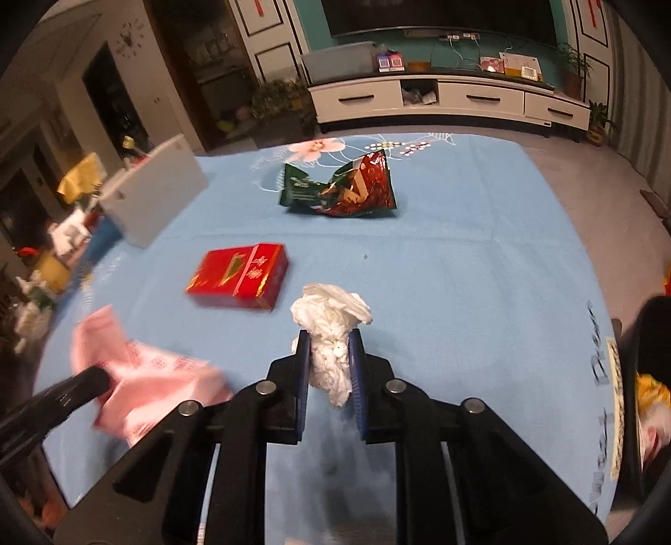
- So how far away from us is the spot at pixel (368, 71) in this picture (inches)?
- 50.8 inches
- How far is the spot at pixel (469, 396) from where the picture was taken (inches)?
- 5.0 inches
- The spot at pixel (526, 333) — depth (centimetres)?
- 13.8 centimetres
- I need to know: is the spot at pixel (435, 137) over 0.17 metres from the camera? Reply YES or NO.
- YES
